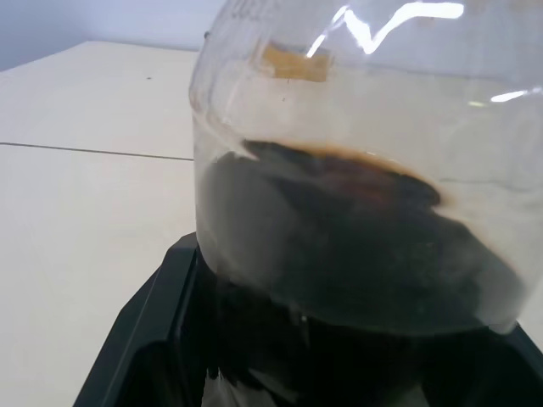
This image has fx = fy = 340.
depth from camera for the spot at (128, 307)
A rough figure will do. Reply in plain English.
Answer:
I'd estimate 63 mm.
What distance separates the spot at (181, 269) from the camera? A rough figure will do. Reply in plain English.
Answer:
68 mm from the camera.
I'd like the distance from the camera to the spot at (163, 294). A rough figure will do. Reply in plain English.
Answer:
Maybe 63 mm.
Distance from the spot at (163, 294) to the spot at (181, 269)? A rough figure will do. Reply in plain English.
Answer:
Approximately 7 mm.
